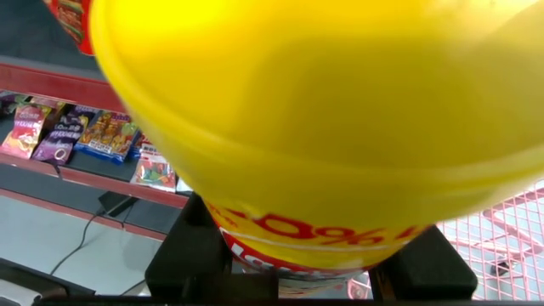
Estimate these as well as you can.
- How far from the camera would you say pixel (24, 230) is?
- about 122.7 cm
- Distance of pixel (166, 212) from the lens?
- about 111.8 cm
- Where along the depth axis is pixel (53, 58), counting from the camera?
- about 37.4 cm
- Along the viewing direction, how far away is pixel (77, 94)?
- about 36.8 cm
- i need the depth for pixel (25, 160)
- about 80.2 cm
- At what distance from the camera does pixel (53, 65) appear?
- about 36.6 cm
